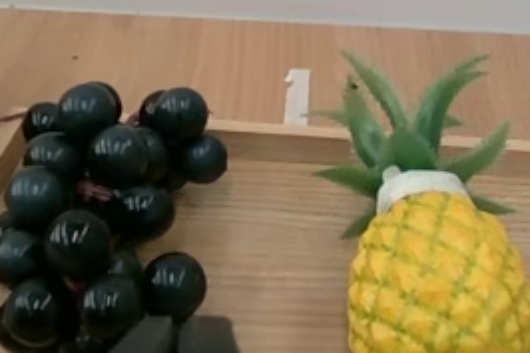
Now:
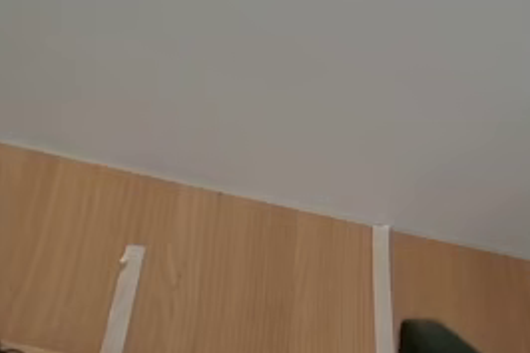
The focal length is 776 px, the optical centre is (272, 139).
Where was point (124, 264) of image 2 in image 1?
[290, 82]
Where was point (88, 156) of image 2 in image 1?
[232, 13]
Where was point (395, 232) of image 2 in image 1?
out of view
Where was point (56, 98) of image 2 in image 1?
out of view
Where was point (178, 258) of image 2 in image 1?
[348, 74]
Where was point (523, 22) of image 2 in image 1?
out of view
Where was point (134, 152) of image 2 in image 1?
out of view
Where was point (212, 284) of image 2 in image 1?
hidden
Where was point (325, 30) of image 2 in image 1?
out of view
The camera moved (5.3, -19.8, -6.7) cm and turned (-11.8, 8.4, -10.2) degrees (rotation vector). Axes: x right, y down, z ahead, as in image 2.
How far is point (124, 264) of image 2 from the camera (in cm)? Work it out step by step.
In image 1: (290, 82)
Lens distortion: small
Without the rotation = (290, 82) rotated by (11.8, -8.4, 10.2) degrees = (199, -90)
Shift in y = -90 - 264 = -354 px
Pixels from centre = -90 - 139 = -229 px
Depth = (focal length · move down - pixels from centre · move ahead) / shift = (776 · (-19.8) - (-229) · (-6.7)) / (-354) = (-15364.8 - 1534.3) / (-354) = -16899.1 / (-354) = 47.7 cm
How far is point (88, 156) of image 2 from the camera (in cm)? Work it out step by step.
In image 1: (232, 13)
Lens distortion: small
Without the rotation = (232, 13) rotated by (11.8, -8.4, 10.2) degrees = (151, -179)
Shift in y = -179 - 156 = -335 px
Pixels from centre = -179 - 139 = -318 px
Depth = (focal length · move down - pixels from centre · move ahead) / shift = (776 · (-19.8) - (-318) · (-6.7)) / (-335) = (-15364.8 - 2130.6) / (-335) = -17495.4 / (-335) = 52.2 cm
